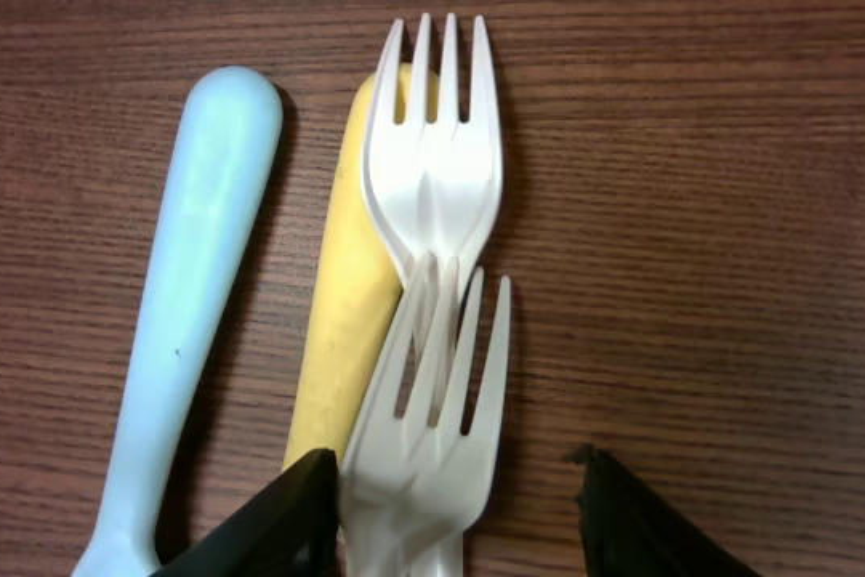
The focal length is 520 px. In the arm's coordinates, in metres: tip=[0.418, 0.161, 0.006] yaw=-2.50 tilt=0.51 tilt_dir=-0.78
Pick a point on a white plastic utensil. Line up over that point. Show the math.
White plastic utensil: at (418, 467)
Spot straight below the gripper: (461, 463)
Offset right in the picture ~ -0.008 m
Offset up in the picture ~ 0.000 m
Picture right, in the arm's axes = (cos(yaw), sin(yaw)) = (cos(-2.50), sin(-2.50)) = (-0.801, -0.598)
Picture up, in the arm's axes = (-sin(yaw), cos(yaw)) = (0.598, -0.801)
Move = offset right * picture right + offset up * picture up = -0.008 * (-0.801, -0.598) + 0.000 * (0.598, -0.801) = (0.006, 0.005) m
Target = tip + move = (0.418, 0.161) + (0.006, 0.005) = (0.424, 0.166) m
Length of the move = sqrt(0.006**2 + 0.005**2) = 0.008 m
Already lined up (within 0.02 m)? 0.008 < 0.02, so yes
